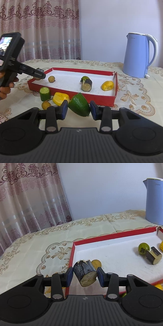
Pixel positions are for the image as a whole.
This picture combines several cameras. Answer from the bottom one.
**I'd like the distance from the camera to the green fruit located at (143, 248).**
204 mm.

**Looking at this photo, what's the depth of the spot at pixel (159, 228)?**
250 mm.

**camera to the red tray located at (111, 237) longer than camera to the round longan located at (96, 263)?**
Yep.

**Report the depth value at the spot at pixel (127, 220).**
425 mm.

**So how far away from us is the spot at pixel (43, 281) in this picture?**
88 mm.

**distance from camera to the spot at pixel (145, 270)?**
179 mm.

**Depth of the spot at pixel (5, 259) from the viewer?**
397 mm.

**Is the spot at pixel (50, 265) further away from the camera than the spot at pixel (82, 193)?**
Nope.

